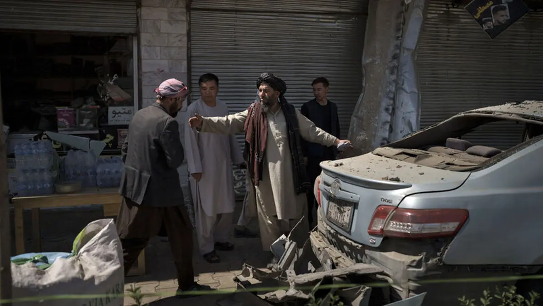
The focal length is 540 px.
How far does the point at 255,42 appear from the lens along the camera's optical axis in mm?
7691

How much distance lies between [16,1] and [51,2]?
41 centimetres

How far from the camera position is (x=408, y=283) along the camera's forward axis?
10.4ft

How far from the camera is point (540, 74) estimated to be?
920cm

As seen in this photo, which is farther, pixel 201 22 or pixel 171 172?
pixel 201 22

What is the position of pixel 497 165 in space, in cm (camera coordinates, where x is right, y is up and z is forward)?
(140, -8, 331)

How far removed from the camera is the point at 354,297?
10.8 ft

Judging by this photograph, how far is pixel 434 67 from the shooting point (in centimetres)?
856

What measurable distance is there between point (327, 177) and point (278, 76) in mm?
4030

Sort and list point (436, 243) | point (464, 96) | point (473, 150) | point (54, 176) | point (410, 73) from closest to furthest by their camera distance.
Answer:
point (436, 243) < point (473, 150) < point (54, 176) < point (410, 73) < point (464, 96)

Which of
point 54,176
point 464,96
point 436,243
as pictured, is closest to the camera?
point 436,243

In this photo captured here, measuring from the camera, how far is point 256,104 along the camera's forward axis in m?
5.30

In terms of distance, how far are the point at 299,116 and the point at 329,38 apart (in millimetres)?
3066

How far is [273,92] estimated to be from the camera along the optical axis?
5.15m

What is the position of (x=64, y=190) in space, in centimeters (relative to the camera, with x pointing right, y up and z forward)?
(-193, -34, 498)

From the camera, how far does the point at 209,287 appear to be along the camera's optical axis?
4.73 meters

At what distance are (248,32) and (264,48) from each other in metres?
0.34

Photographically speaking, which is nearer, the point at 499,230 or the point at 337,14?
the point at 499,230

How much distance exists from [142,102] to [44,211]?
2.00 m

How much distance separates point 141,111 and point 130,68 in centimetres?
307

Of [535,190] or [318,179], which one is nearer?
[535,190]

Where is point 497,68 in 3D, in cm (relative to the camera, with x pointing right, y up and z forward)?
(377, 140, 892)

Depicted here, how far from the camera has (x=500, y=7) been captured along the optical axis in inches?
276
